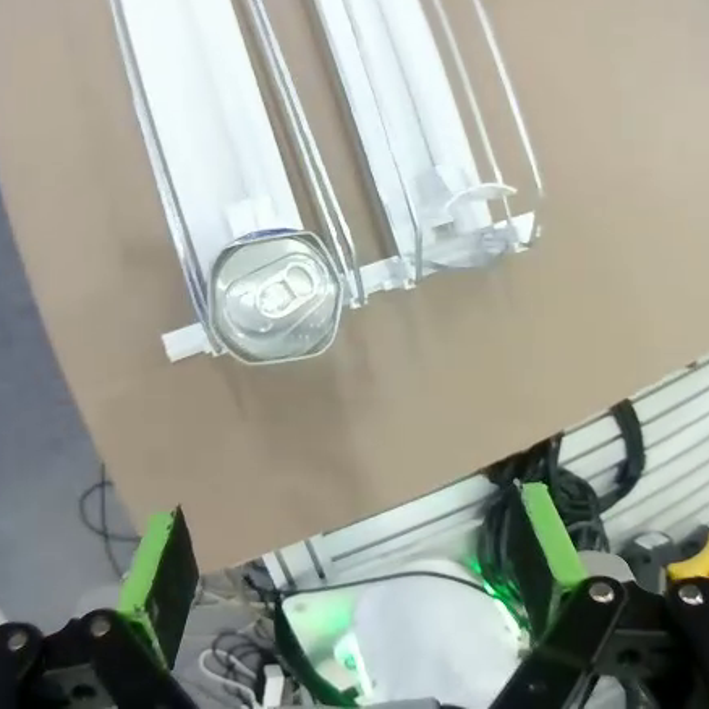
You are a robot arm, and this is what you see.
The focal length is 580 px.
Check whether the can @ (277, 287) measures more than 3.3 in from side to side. No.
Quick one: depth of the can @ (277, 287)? Roughly 21.3 cm.
